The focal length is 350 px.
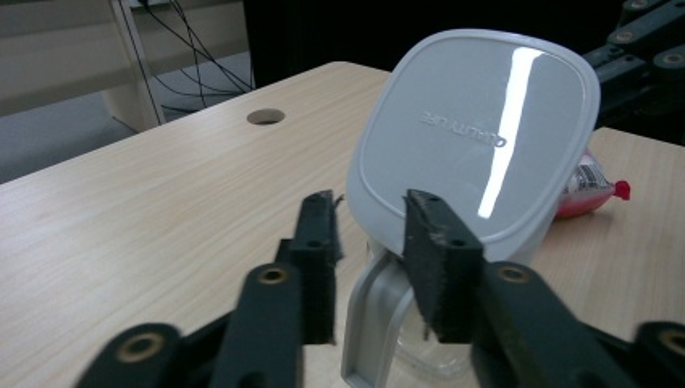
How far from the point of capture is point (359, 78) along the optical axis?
1.888ft

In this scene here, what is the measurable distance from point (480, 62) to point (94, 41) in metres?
1.593

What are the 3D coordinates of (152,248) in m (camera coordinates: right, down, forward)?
(-0.146, 0.041, 0.268)

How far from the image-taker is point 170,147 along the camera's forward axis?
38.9 cm

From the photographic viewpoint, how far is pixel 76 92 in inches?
52.25

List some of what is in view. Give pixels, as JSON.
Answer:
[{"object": "clear container", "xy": [420, 348]}]

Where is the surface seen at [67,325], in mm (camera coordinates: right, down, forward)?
(-171, 81, 216)

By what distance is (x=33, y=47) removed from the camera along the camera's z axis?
3.878 ft

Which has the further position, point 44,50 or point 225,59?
point 225,59

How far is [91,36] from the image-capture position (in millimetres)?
1275

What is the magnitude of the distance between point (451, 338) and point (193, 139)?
394 mm

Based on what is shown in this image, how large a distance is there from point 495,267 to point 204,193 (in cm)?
29.8

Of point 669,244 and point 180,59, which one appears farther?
point 180,59

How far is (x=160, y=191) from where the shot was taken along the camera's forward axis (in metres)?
0.326

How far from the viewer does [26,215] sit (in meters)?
0.297

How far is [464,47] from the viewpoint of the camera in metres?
0.147

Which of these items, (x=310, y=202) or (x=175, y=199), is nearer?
(x=310, y=202)

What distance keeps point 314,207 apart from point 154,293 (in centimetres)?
19.3
